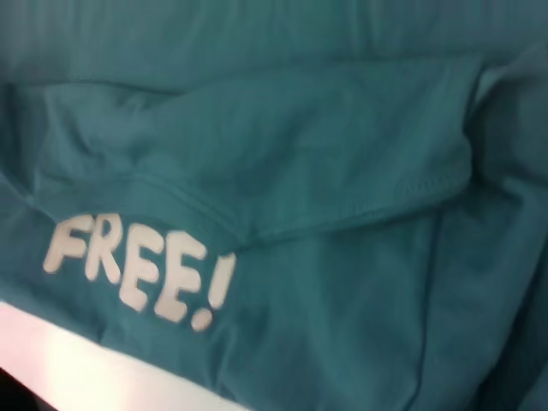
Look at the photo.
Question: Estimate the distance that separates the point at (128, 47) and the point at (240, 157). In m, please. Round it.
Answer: 0.14m.

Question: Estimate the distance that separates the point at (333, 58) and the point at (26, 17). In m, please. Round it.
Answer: 0.32m.

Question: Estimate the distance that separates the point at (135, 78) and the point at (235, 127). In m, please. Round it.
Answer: 0.11m.

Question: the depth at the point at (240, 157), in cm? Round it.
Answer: 30cm.

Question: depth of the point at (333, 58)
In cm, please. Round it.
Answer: 27cm.

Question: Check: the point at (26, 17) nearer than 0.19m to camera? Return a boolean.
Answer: False

